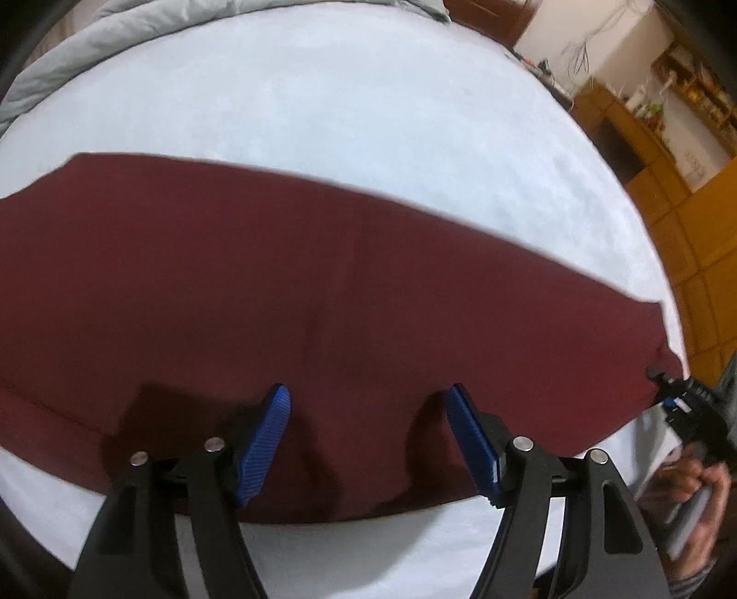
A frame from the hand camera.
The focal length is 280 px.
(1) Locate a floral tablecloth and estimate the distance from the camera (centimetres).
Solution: I don't see a floral tablecloth.
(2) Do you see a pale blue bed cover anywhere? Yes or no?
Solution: yes
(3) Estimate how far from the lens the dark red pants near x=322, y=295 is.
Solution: approximately 13.9 centimetres
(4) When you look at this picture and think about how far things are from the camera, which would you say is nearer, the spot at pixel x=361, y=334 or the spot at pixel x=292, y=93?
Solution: the spot at pixel x=361, y=334
